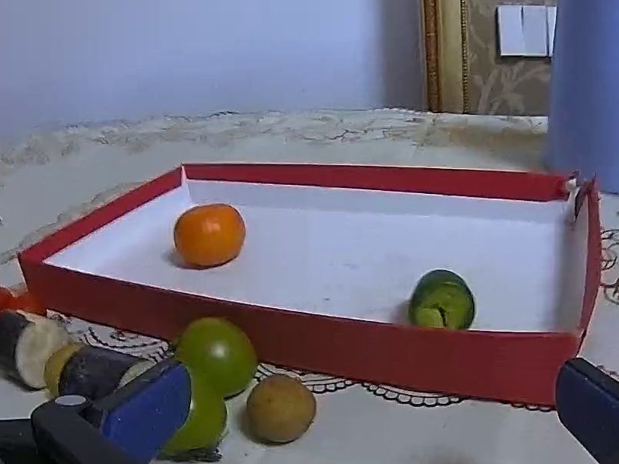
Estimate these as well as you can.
Which way do you tap the orange fruit at (209,233), right or left in this view, to close the gap between it and the green fruit at (441,303)? right
Scanning the photo from the right edge inward, does the orange fruit at (209,233) show up later than the green fruit at (441,303)? yes
Scanning upward from the bottom edge of the image, which of the green fruit at (441,303) or the orange fruit at (209,233) do you hit first? the green fruit
